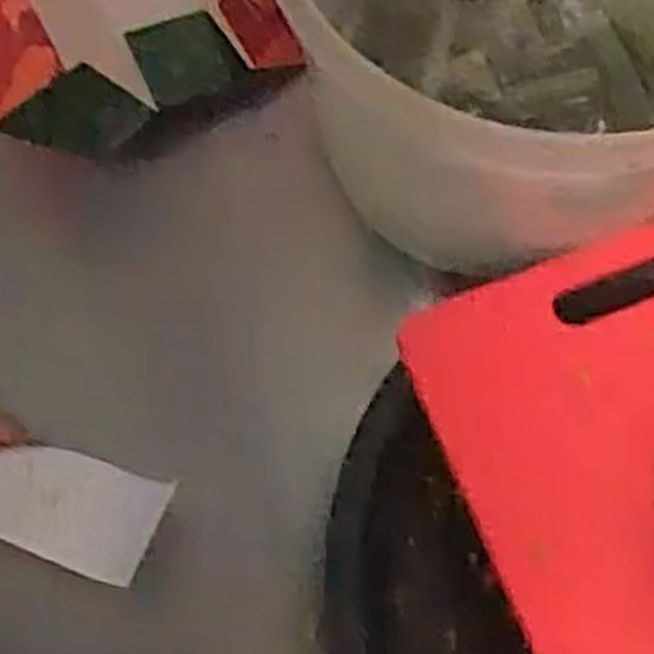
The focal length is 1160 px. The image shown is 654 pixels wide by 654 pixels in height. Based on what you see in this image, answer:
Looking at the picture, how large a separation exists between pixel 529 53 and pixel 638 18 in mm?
65

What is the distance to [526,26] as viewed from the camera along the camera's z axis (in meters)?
0.671

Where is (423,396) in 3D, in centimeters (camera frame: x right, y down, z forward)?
(4.8, 3.4, 58.1)

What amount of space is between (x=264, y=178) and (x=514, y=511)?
0.811ft

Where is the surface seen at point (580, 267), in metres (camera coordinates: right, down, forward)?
(0.129, -0.031, 0.589)

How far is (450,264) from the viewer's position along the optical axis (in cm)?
64.6

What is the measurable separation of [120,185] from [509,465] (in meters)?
0.281

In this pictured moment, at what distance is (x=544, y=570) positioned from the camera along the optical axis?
1.889ft

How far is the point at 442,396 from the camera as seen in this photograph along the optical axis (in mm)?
584

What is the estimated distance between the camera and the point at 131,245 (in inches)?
26.93

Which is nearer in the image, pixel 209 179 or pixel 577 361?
pixel 577 361

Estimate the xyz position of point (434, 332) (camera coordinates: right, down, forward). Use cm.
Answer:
(5.4, 0.3, 58.6)

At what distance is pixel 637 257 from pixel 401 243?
0.427 ft

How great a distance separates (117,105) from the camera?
0.666 meters

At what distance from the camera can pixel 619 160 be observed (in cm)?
44.2

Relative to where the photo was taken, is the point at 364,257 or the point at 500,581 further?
the point at 364,257

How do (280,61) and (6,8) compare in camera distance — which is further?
(280,61)

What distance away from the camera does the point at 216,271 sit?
689 millimetres

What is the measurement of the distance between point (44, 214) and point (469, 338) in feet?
0.878

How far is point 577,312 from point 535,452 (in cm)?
7.3

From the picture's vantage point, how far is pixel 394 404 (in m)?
0.581
